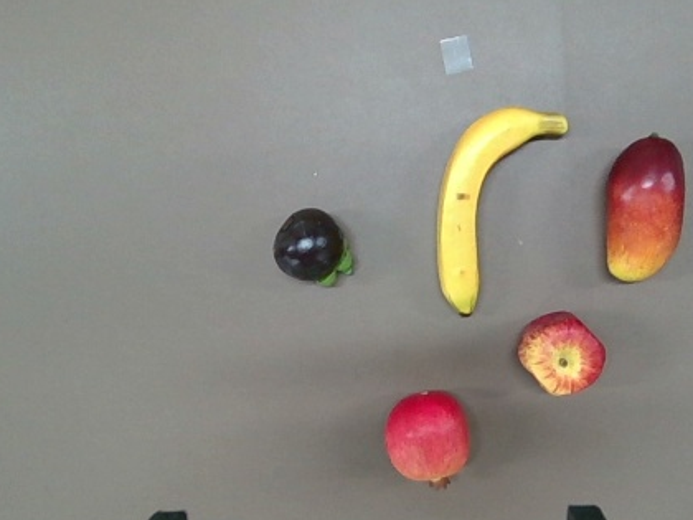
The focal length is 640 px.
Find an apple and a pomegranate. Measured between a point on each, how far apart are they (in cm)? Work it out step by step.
Apple: pixel (558, 349), depth ≈ 52.9 cm
Pomegranate: pixel (426, 430), depth ≈ 54.1 cm
Gap across the image ≈ 12.9 cm
Depth gap = 54.1 − 52.9 = 1.2 cm
Straight-line distance = √(gap across the image² + depth gap²) = √(12.9² + 1.2²) = 13.0 cm
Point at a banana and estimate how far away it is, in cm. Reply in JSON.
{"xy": [500, 132], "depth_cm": 53.4}
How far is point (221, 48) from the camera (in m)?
0.56
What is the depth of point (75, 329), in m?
0.61
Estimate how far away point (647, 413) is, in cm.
59.3
